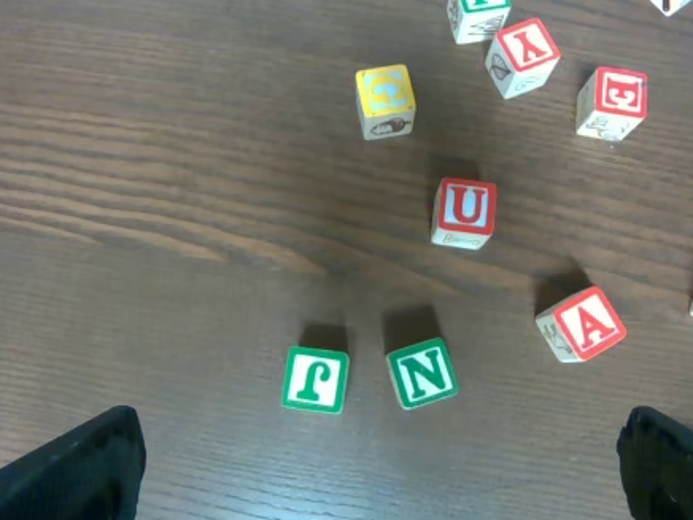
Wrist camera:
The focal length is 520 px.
Looking at this photo, what's the depth of the point at (507, 344)? Round it.
0.29 m
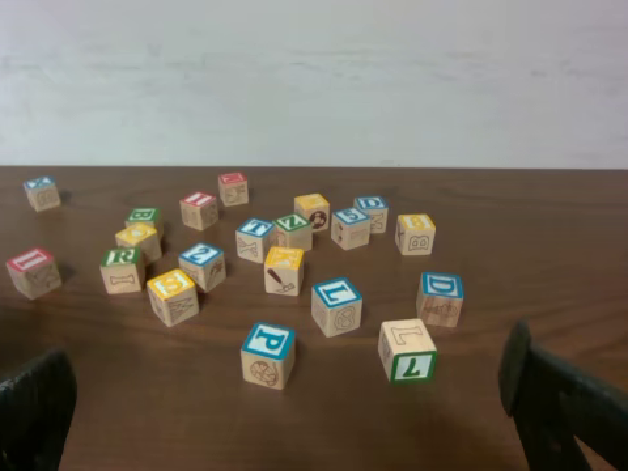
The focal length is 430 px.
Looking at this photo, what's the depth of the point at (378, 22)? Round it.
0.53 m
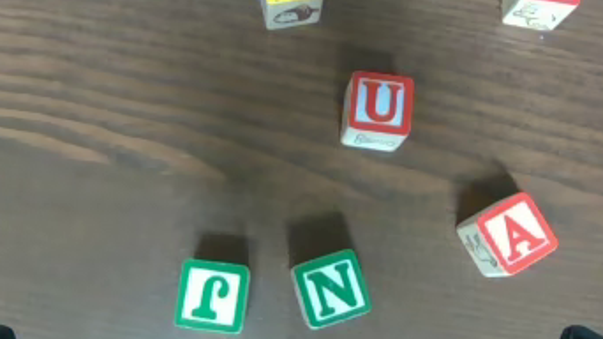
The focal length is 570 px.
Looking at this photo, what's the depth of the point at (140, 263)? Round it.
0.29 m
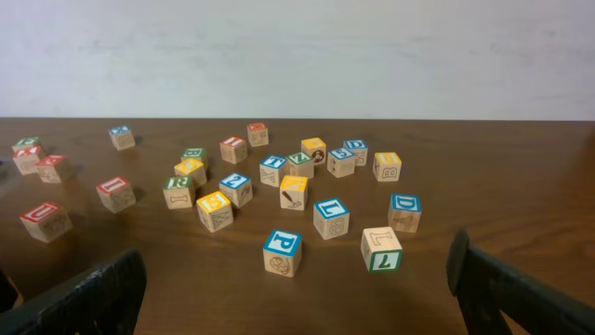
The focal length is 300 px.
Looking at this photo, what's the depth of the point at (200, 103)? Round it.
0.62 m
